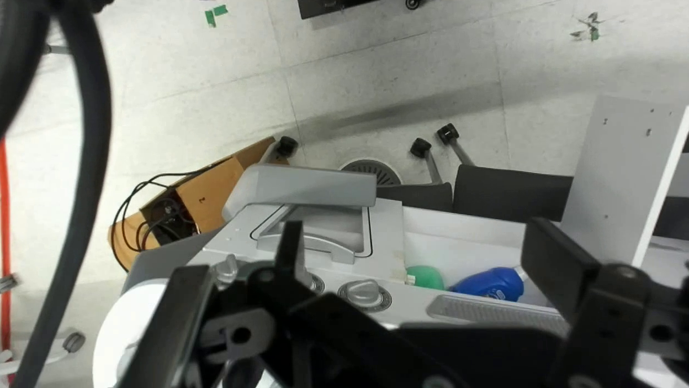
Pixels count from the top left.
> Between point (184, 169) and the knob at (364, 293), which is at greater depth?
point (184, 169)
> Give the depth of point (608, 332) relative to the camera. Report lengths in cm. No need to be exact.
about 9cm
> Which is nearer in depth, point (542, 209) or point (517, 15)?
point (542, 209)
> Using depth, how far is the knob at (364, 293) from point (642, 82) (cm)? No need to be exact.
about 111cm
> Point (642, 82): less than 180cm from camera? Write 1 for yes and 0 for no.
1
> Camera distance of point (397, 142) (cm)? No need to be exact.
about 125cm
